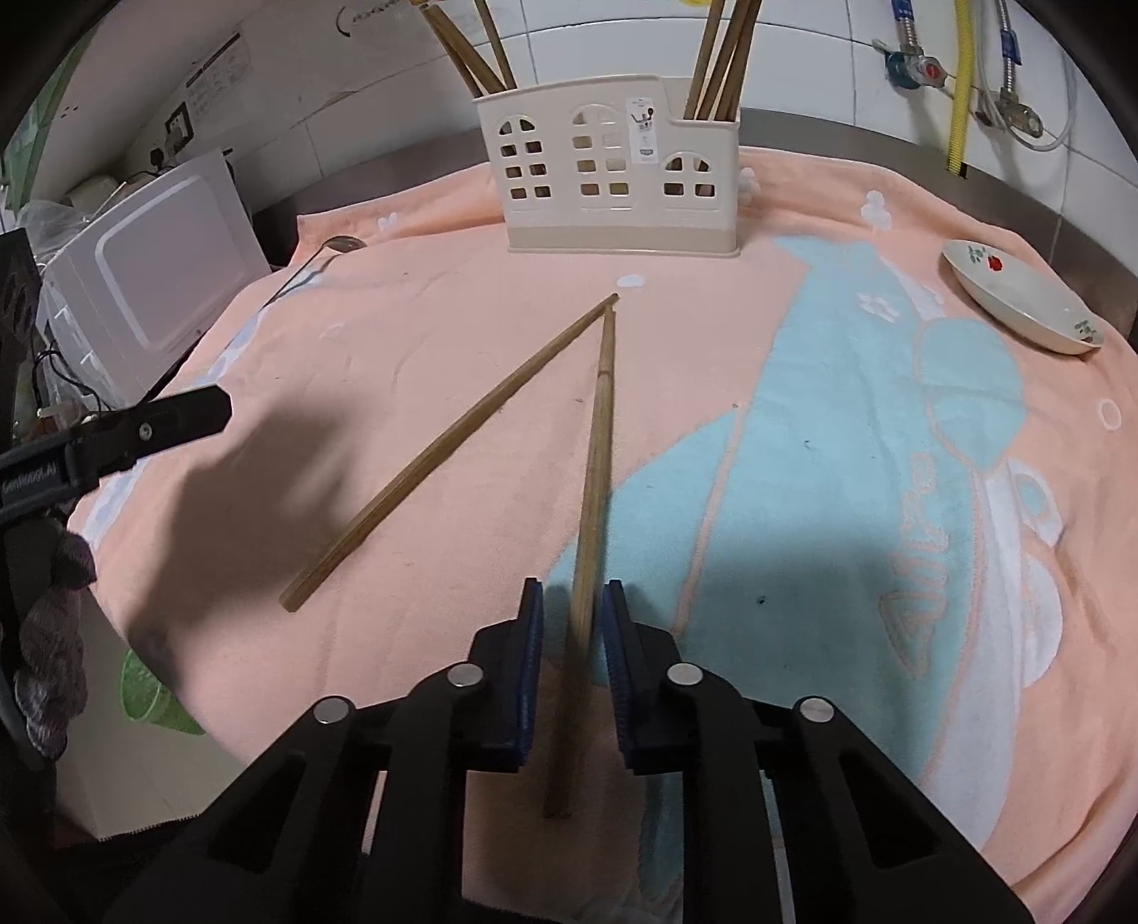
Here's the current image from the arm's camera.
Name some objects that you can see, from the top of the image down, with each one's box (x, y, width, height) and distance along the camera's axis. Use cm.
1. white plastic basket: [476, 75, 263, 180]; 24.8 cm
2. wooden chopstick: [544, 308, 71, 509]; 10.9 cm

